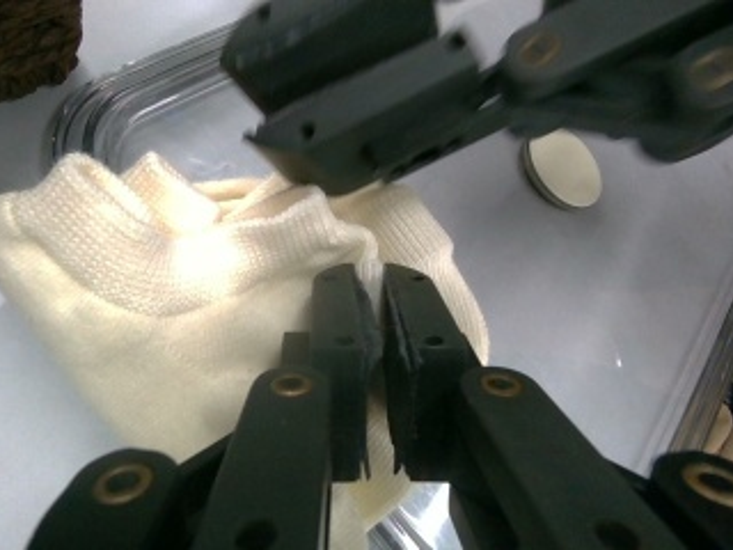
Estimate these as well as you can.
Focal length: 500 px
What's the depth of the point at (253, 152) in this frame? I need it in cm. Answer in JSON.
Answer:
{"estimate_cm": 14.0}
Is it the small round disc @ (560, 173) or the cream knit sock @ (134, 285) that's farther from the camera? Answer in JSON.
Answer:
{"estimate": "small round disc"}
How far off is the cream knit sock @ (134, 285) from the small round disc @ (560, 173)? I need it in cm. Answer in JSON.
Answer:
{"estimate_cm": 16.6}
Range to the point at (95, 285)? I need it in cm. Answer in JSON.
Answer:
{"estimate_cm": 7.0}
